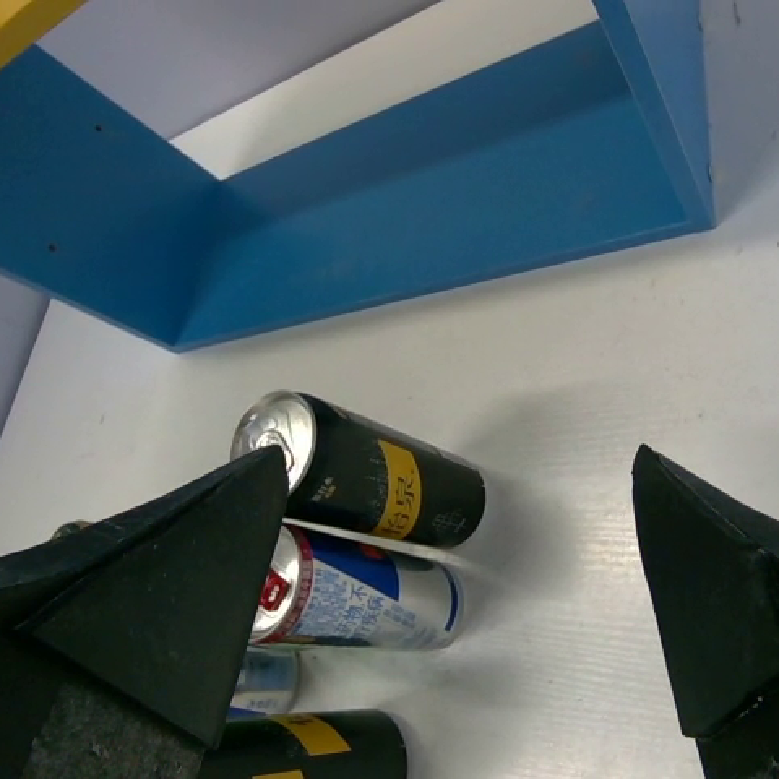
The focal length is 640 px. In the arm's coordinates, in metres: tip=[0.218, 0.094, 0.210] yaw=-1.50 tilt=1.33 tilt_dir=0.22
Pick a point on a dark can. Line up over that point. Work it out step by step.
Dark can: pixel (362, 477)
Where the gripper would land: (694, 571)
Gap right in the image ≈ -0.114 m
Gap up in the image ≈ 0.035 m
Image right, in the arm's axes = (cos(yaw), sin(yaw)) = (cos(-1.50), sin(-1.50)) = (0.071, -0.997)
Image up, in the arm's axes = (-sin(yaw), cos(yaw)) = (0.997, 0.071)
Move = gap right * image right + gap up * image up = -0.114 * (0.071, -0.997) + 0.035 * (0.997, 0.071) = (0.027, 0.116) m
Goal = tip + move = (0.218, 0.094) + (0.027, 0.116) = (0.245, 0.210) m
Distance to move = sqrt(0.027^2 + 0.116^2) = 0.119 m
Lined up already (within 0.02 m)? 0.119 >= 0.02, so no
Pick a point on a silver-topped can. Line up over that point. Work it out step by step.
Silver-topped can: pixel (333, 591)
Where the gripper would land: (694, 571)
Gap right in the image ≈ -0.129 m
Gap up in the image ≈ -0.013 m
Image right, in the arm's axes = (cos(yaw), sin(yaw)) = (cos(-1.50), sin(-1.50)) = (0.071, -0.997)
Image up, in the arm's axes = (-sin(yaw), cos(yaw)) = (0.997, 0.071)
Move = gap right * image right + gap up * image up = -0.129 * (0.071, -0.997) + (-0.013) * (0.997, 0.071) = (-0.022, 0.128) m
Goal = tip + move = (0.218, 0.094) + (-0.022, 0.128) = (0.196, 0.222) m
Distance to move = sqrt((-0.022)^2 + 0.128^2) = 0.130 m
Lined up already (within 0.02 m)? 0.130 >= 0.02, so no
